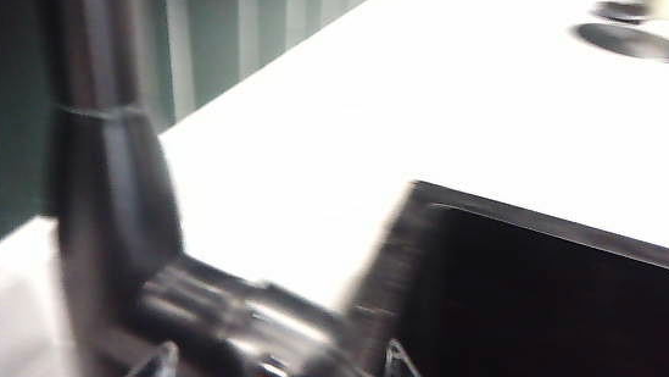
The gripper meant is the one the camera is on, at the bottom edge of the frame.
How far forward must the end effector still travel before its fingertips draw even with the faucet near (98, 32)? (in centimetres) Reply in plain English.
Looks like 6.5 cm.
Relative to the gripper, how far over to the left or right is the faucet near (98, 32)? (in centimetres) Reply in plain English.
From here, 4.8 cm to the left.
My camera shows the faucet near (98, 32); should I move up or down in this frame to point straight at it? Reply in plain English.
Move up in the image.
